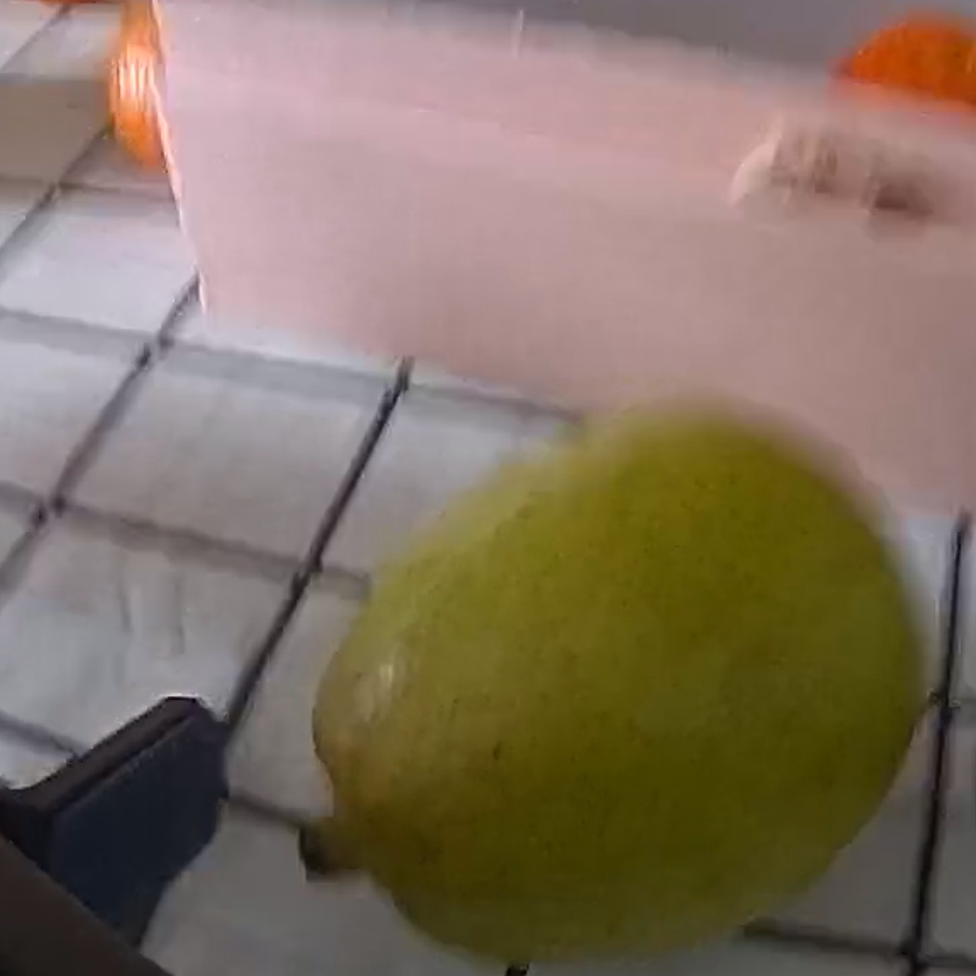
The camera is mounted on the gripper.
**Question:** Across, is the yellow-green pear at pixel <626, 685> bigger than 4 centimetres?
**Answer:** Yes

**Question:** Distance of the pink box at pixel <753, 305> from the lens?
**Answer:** Around 18 centimetres

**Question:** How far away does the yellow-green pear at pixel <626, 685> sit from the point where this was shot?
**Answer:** Around 11 centimetres

